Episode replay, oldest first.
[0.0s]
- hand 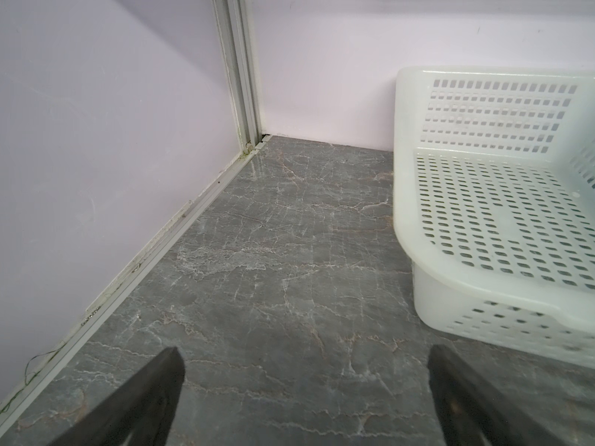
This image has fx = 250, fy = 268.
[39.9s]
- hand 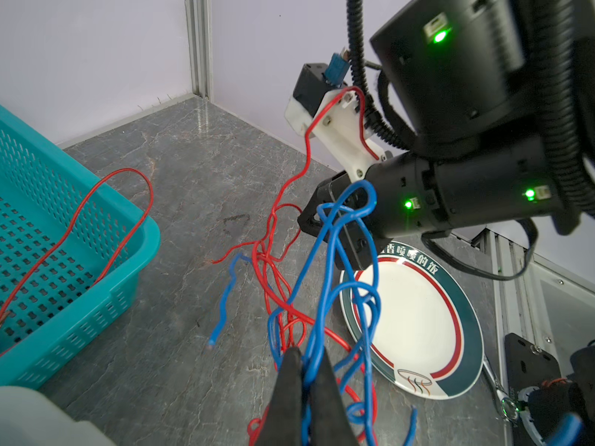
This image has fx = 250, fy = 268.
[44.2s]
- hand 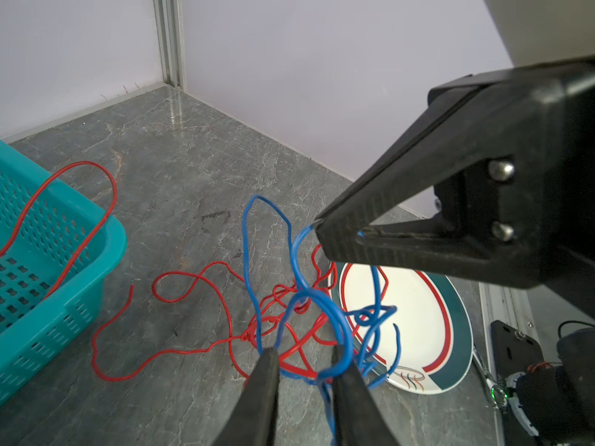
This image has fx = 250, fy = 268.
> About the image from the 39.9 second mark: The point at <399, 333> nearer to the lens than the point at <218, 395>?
No
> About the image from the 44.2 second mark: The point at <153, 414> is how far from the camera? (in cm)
About 21.8cm
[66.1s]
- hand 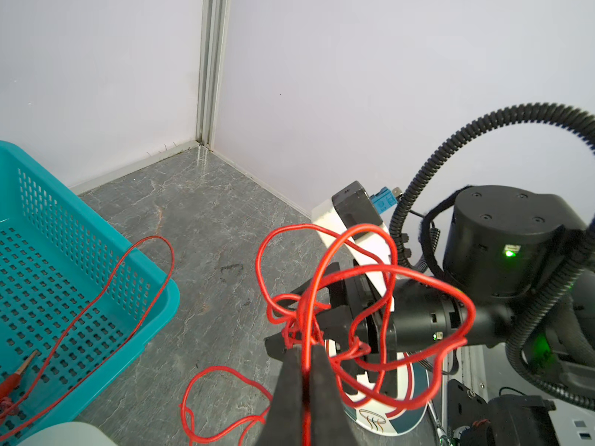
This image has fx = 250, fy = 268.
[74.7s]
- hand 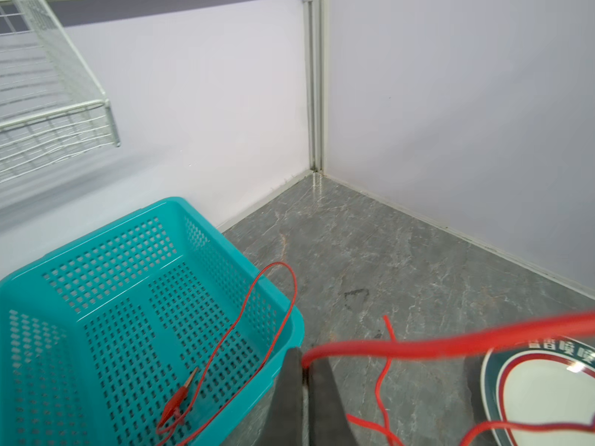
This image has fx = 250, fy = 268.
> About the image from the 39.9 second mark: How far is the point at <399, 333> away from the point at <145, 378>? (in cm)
About 29.1cm
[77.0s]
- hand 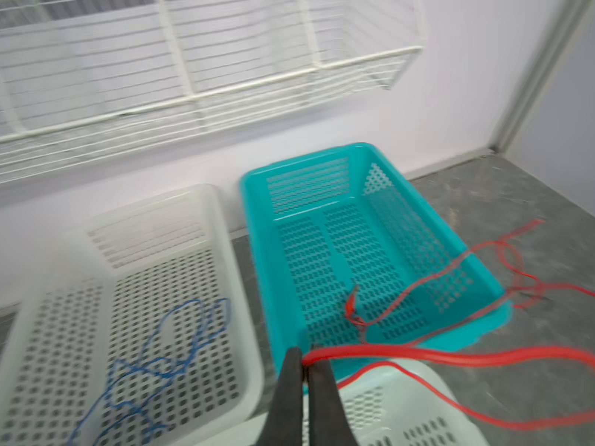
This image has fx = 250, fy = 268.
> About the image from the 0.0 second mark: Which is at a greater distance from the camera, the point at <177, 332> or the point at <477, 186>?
The point at <477, 186>
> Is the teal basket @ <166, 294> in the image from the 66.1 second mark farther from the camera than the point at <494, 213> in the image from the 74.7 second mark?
No
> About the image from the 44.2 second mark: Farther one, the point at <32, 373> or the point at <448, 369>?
The point at <448, 369>
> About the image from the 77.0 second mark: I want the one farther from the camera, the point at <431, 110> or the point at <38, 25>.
The point at <431, 110>
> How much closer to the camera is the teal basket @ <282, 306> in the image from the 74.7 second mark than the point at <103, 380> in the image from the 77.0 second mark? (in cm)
7.2cm
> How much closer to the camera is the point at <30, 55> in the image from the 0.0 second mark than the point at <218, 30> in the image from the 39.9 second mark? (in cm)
34.5cm
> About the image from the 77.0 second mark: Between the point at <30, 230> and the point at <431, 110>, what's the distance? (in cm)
About 74.6cm
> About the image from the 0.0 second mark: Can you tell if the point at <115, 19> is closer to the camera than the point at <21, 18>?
No
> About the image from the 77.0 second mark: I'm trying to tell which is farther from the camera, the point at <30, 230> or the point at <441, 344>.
The point at <30, 230>
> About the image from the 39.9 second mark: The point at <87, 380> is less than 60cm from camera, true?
Yes
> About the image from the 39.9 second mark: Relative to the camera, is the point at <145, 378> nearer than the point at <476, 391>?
Yes
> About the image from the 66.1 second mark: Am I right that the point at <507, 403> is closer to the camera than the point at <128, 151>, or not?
Yes
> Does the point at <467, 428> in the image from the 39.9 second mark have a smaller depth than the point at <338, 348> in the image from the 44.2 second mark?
No
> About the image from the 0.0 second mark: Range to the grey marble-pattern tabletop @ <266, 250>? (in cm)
About 26.4cm
